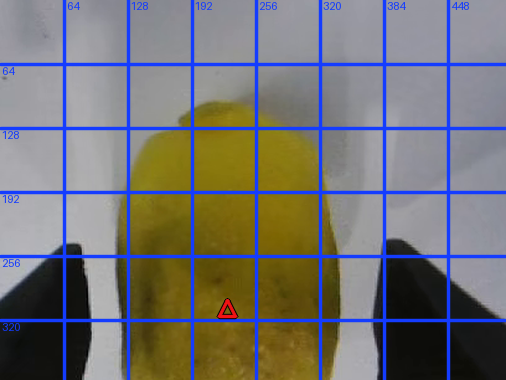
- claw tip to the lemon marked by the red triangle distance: 2.3 cm.
